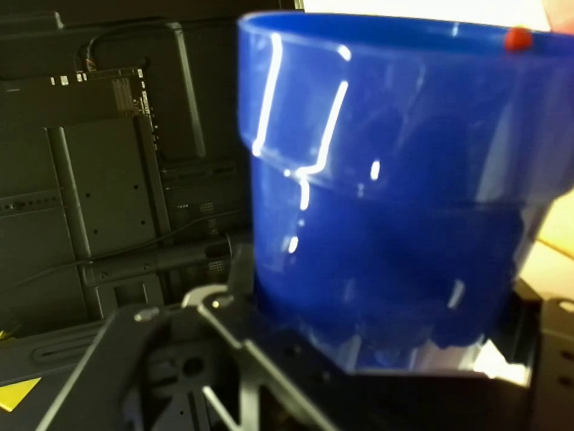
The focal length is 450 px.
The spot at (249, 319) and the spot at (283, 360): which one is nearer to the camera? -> the spot at (283, 360)
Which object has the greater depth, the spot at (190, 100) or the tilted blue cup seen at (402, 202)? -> the spot at (190, 100)
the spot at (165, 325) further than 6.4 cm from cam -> yes
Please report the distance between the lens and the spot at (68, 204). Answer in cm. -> approximately 93.2 cm
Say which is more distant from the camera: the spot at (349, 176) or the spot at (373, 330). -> the spot at (373, 330)
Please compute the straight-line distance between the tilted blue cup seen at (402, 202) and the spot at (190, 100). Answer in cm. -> approximately 96.9 cm
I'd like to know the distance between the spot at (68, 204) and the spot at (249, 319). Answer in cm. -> approximately 94.1 cm
